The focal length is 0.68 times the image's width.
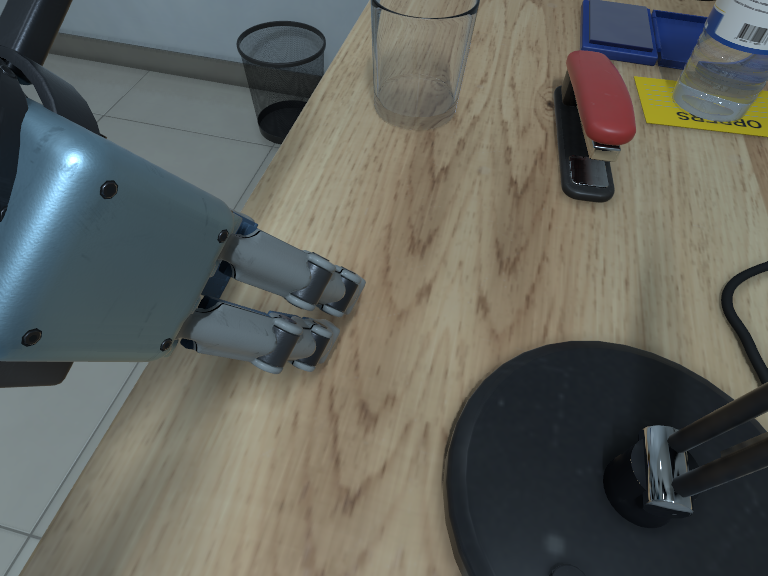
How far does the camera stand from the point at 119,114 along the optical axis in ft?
5.85

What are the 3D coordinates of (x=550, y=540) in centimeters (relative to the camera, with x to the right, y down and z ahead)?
(7.0, 10.6, 22.2)

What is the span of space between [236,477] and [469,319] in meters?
0.15

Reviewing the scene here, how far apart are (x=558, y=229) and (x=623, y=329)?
0.283 feet

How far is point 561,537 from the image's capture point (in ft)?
0.73

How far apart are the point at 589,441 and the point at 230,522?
17.1 centimetres

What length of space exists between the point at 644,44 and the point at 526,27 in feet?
0.39

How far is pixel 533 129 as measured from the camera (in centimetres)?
44.0

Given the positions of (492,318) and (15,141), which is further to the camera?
(492,318)

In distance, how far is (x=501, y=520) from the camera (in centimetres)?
22.7

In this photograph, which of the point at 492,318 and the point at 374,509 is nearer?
the point at 374,509

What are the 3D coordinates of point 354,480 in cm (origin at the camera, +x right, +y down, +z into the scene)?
(-1.4, 9.3, 25.4)

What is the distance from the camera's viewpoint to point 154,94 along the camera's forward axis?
1863mm

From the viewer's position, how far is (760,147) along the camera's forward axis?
436 mm

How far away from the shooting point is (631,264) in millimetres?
349

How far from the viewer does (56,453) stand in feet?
3.47

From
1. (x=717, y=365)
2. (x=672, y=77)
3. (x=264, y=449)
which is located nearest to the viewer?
(x=264, y=449)

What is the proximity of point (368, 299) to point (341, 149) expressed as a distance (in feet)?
0.49

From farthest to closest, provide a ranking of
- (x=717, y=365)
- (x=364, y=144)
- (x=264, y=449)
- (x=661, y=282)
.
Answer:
1. (x=364, y=144)
2. (x=661, y=282)
3. (x=717, y=365)
4. (x=264, y=449)

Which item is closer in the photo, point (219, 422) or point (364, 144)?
point (219, 422)

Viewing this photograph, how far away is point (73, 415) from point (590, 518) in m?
1.17

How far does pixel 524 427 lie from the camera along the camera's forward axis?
0.831 feet

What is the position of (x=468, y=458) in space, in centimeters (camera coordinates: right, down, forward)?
(3.9, 7.9, 24.4)
